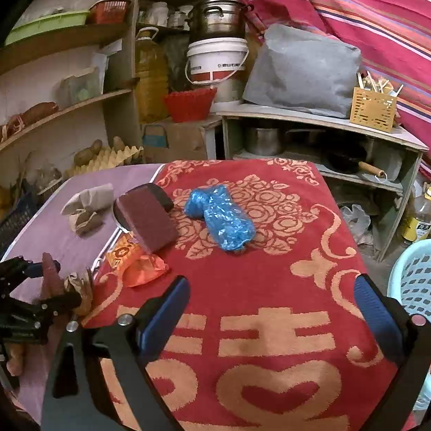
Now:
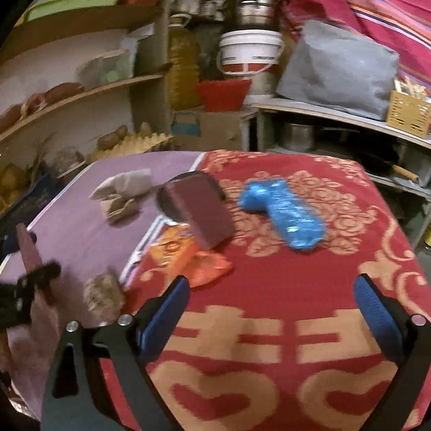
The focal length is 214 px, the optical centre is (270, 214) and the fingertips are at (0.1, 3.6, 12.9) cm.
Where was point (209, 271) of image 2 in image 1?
[149, 273]
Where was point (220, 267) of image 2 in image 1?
[159, 268]
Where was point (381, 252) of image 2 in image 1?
[317, 250]
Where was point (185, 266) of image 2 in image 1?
[127, 269]
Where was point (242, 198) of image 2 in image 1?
[186, 206]
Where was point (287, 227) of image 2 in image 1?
[218, 230]
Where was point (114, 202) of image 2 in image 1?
[80, 216]
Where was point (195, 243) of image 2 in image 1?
[140, 248]
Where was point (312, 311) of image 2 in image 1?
[237, 309]
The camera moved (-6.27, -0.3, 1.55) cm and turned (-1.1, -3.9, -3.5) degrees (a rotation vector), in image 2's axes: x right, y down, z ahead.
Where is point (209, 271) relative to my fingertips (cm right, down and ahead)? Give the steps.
Match in image 1: (149, 273)
Lens distortion: too large to triangulate
Estimated depth ≈ 19.7 cm
Right of the camera ≈ -5.9 cm
Down from the camera ≈ 5.5 cm
Offset = (right, down, depth) - fingertips = (-5.9, 5.5, 19.7) - (0.1, 3.6, 12.9) = (-6.0, 1.9, 6.8) cm
Would closing now pinch that exact spot? no
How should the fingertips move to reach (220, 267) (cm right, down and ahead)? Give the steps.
Match in image 1: (159, 268)
Lens distortion: too large to triangulate
Estimated depth ≈ 20.2 cm
Right of the camera ≈ -4.9 cm
Down from the camera ≈ 5.2 cm
Offset = (right, down, depth) - fingertips = (-4.9, 5.2, 20.2) - (0.1, 3.6, 12.9) = (-5.0, 1.6, 7.3) cm
Would closing now pinch that exact spot? no
